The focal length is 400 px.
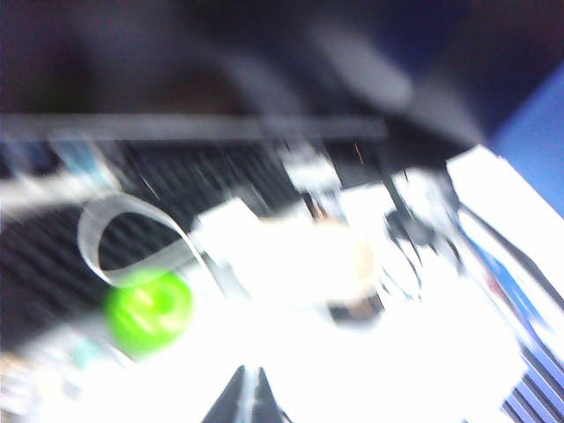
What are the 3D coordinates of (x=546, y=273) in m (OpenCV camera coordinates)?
(0.457, 0.108, 0.714)

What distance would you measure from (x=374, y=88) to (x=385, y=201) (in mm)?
281

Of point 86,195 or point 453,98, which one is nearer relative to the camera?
point 86,195

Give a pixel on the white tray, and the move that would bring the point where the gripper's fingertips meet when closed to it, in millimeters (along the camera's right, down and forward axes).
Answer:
[300,264], offset (24, 37, 477)

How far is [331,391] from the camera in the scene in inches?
18.71

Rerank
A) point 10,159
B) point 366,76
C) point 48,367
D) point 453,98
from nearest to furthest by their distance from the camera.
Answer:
point 48,367
point 10,159
point 366,76
point 453,98

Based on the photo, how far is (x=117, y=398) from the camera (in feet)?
1.216

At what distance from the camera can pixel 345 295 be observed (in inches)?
19.82

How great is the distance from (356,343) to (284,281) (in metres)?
0.128

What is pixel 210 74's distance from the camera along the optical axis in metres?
0.422

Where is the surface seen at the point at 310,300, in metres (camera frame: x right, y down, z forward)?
(0.027, 0.114, 0.514)

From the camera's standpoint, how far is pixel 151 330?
36.5 cm

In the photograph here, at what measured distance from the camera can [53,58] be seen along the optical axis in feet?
1.061

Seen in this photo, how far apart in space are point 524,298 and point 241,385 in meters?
0.784

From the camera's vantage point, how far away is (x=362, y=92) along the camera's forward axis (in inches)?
23.57

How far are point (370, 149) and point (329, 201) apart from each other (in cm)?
14.1

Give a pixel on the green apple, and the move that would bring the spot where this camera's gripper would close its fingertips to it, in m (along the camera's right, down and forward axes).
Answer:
[147,308], offset (-0.122, 0.051, 0.277)

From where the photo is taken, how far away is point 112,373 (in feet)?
1.257

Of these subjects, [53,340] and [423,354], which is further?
[423,354]
